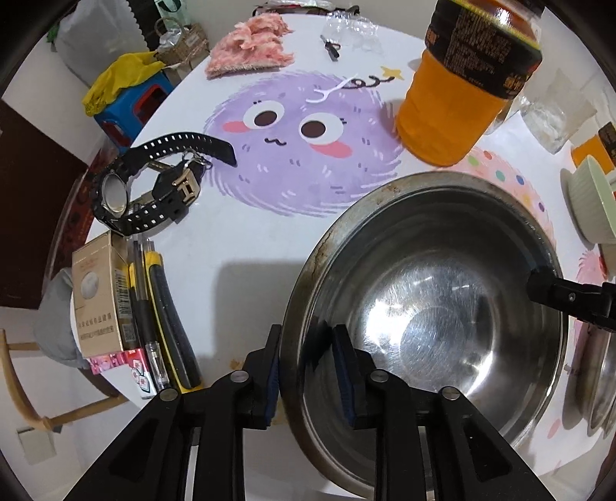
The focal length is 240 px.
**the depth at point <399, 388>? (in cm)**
6.9 centimeters

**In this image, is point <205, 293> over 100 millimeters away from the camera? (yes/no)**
yes

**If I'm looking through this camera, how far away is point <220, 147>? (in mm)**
153 millimeters

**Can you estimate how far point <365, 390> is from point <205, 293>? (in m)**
0.122 meters

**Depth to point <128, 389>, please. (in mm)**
137 millimeters

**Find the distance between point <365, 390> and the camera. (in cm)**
7.1 centimeters

